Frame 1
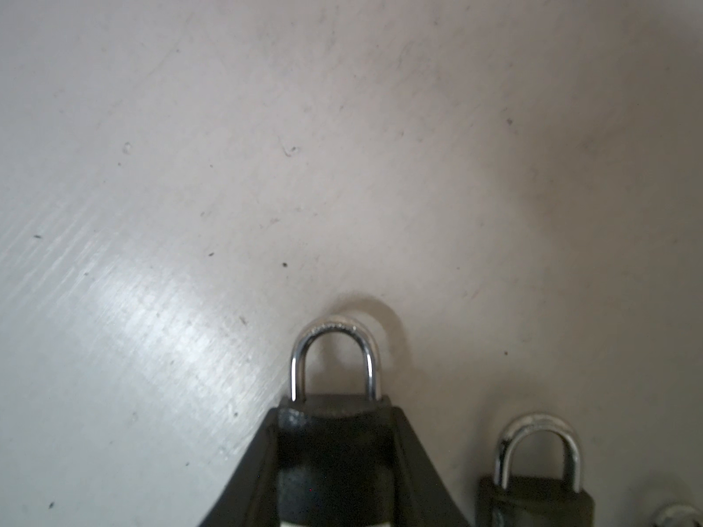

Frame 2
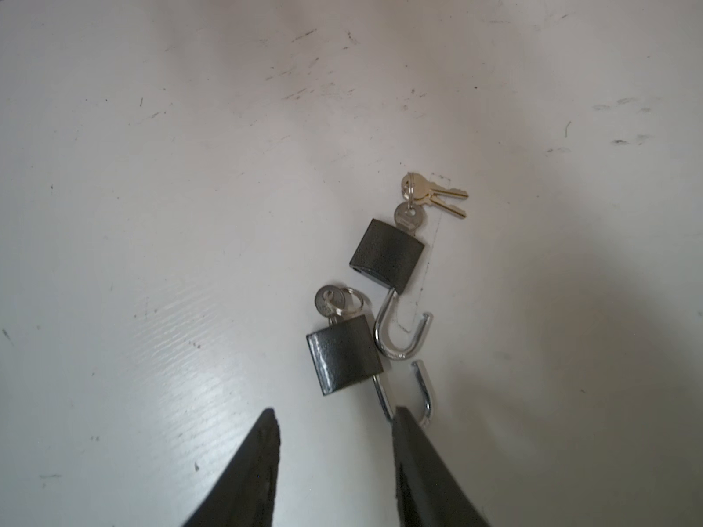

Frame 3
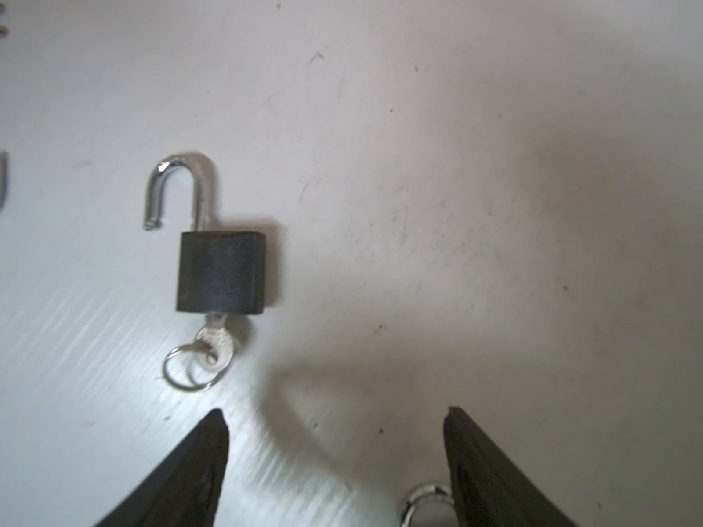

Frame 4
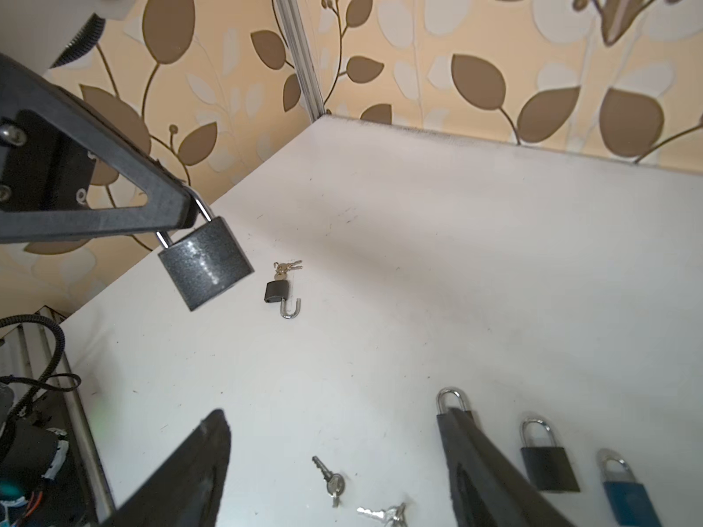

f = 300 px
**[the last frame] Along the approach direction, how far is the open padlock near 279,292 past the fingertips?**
290 mm

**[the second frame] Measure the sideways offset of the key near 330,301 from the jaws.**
left: 1 mm

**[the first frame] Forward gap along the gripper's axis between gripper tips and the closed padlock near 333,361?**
12 mm

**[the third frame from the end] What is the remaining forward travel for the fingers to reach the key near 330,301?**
68 mm

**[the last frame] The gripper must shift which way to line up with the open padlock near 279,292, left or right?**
left

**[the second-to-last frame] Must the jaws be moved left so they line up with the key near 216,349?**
yep

